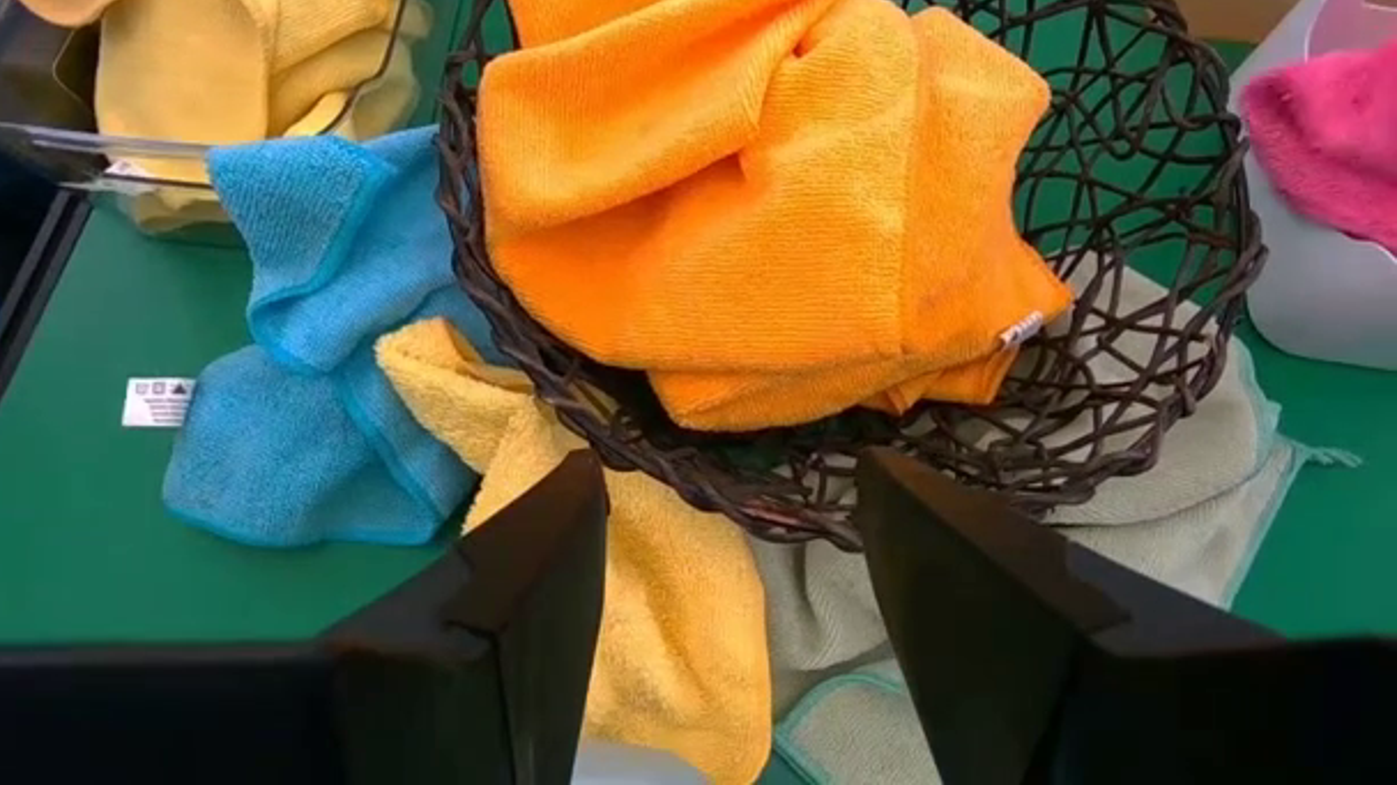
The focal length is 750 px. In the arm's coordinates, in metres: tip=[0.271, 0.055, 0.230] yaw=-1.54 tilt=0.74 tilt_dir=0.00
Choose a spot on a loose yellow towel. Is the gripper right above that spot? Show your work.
Loose yellow towel: pixel (659, 625)
Going straight down, the gripper lands at: (672, 605)
Offset right in the image ≈ -0.004 m
Offset up in the image ≈ -0.007 m
Image right, in the arm's axes = (cos(yaw), sin(yaw)) = (cos(-1.54), sin(-1.54)) = (0.031, -1.000)
Image up, in the arm's axes = (-sin(yaw), cos(yaw)) = (1.000, 0.031)
Move = offset right · image right + offset up · image up = -0.004 · (0.031, -1.000) + (-0.007) · (1.000, 0.031) = (-0.007, 0.004) m
Target = tip + move = (0.271, 0.055) + (-0.007, 0.004) = (0.264, 0.059) m
Length of the move = √((-0.007)² + 0.004²) = 0.008 m
Lined up (within 0.02 m)? 0.008 < 0.02, so yes
